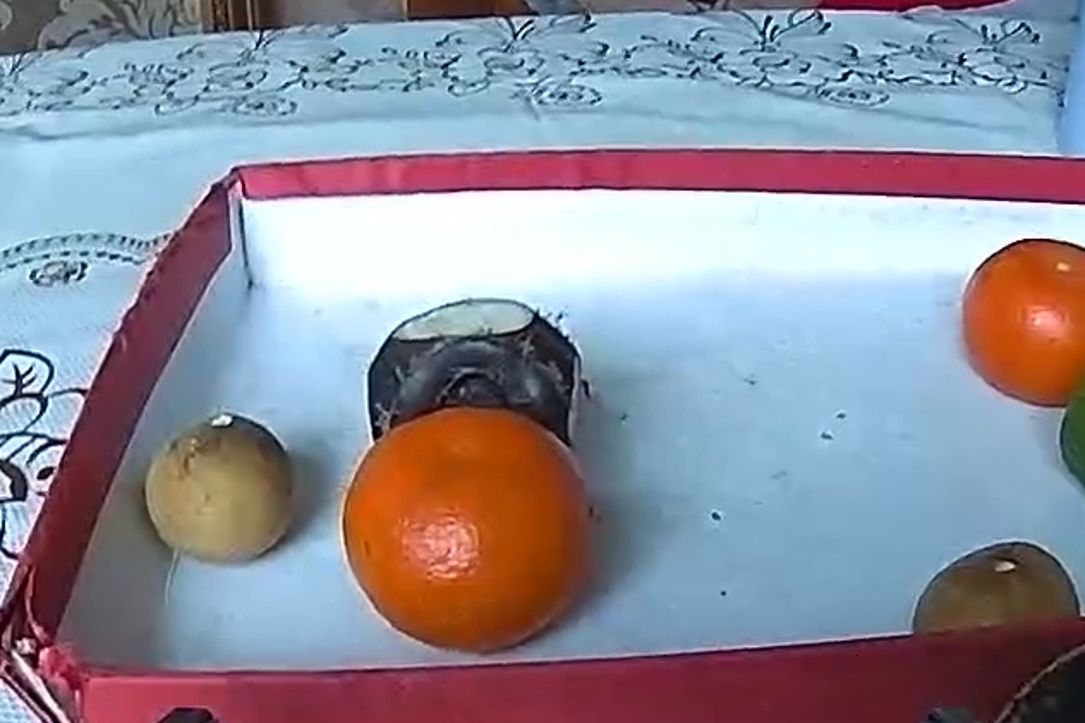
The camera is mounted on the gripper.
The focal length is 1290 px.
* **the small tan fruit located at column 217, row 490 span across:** 28 mm
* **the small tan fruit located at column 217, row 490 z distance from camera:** 228 mm
